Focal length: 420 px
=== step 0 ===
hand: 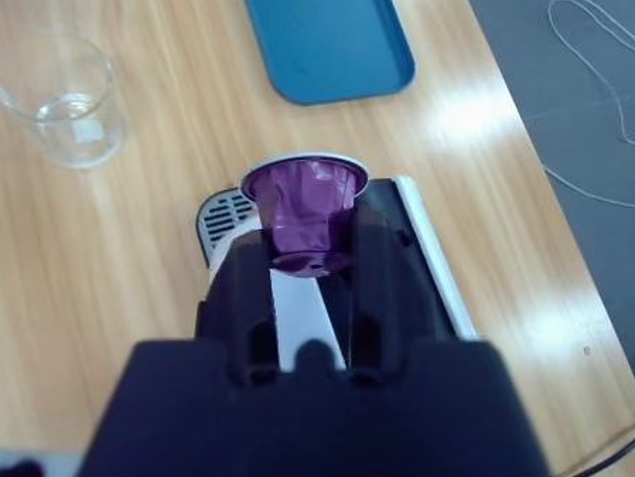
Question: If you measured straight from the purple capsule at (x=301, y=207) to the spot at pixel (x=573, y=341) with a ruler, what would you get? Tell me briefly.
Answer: Estimated: 45.6 cm.

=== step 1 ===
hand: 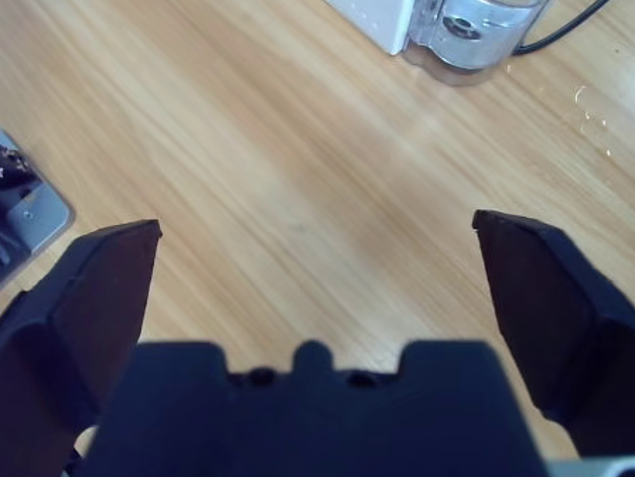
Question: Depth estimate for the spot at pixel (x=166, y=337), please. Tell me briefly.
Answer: Around 31.4 cm.

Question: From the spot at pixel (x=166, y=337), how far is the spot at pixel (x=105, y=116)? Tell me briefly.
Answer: Somewhere around 18.8 cm.

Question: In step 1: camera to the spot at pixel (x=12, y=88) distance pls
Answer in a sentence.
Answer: I'd say 35.3 cm.

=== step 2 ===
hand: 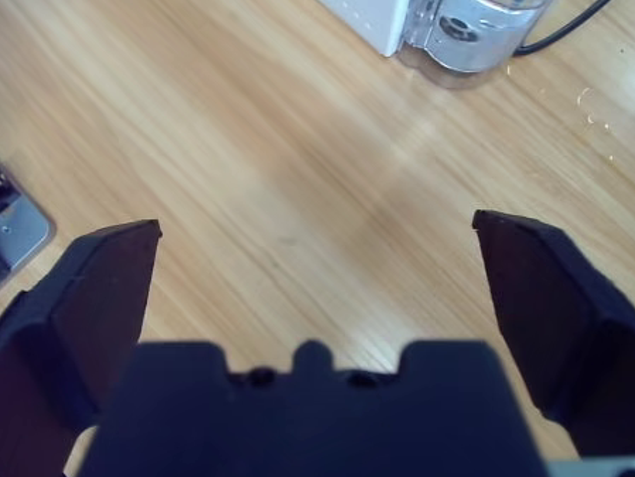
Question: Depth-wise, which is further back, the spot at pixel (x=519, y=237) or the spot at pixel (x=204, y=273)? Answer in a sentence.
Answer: It would be the spot at pixel (x=204, y=273).

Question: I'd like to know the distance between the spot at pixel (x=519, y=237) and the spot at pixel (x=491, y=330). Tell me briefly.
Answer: Estimated: 21.5 cm.

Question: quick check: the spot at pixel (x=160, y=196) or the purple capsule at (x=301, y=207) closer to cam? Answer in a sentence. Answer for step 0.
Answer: That would be the purple capsule at (x=301, y=207).

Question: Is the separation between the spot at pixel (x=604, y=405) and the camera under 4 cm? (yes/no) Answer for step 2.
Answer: no

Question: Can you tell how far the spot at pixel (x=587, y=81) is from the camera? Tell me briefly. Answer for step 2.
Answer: Close to 31.7 cm.

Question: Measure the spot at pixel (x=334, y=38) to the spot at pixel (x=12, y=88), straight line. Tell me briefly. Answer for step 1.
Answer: 27.7 cm

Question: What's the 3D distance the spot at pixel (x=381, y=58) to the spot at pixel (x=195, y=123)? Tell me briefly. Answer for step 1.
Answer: About 16.0 cm apart.

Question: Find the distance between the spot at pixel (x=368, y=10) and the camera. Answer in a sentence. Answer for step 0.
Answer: I'd say 48.5 cm.

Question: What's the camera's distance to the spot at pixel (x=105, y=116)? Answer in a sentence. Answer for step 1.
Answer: I'd say 34.5 cm.

